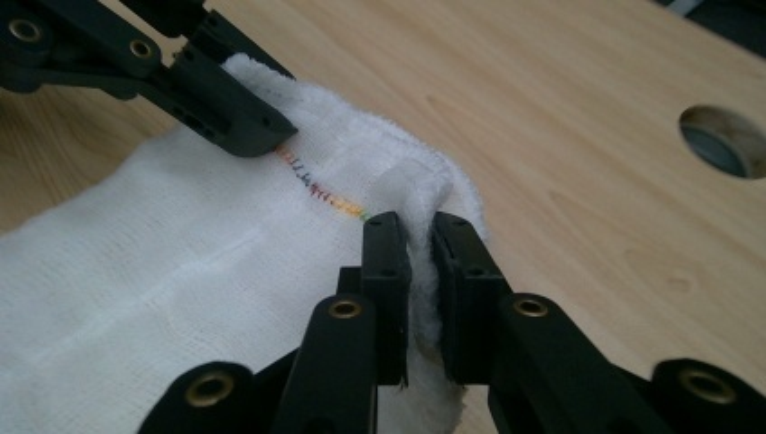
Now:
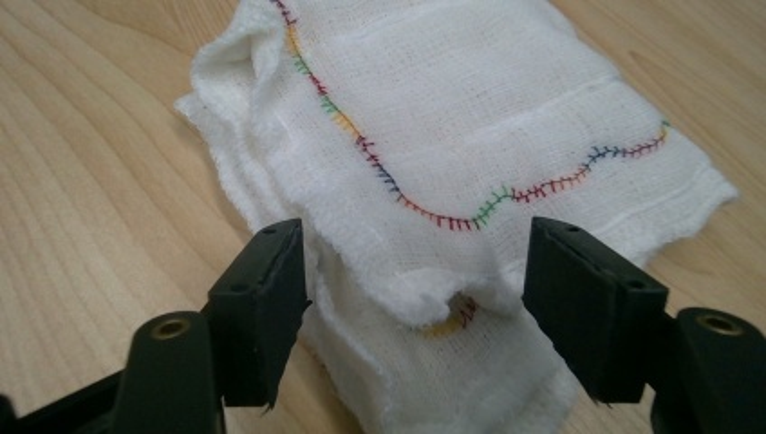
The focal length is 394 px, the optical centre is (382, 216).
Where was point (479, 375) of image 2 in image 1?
hidden
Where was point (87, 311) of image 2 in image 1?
out of view
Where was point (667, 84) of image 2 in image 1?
[459, 122]
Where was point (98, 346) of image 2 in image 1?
out of view
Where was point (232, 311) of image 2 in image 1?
on the gripper
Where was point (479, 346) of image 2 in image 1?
hidden
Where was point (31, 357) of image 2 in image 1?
out of view
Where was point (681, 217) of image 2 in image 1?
hidden
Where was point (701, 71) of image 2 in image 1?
[491, 107]
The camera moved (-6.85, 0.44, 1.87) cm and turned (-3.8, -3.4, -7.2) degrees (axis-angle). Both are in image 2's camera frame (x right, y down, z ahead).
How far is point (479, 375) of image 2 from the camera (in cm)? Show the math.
Same point in image 1: hidden, so can't triangulate
Estimated depth ≈ 9.1 cm
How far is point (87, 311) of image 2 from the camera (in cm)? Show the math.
Same point in image 1: out of view, so can't triangulate
Estimated depth ≈ 11.0 cm
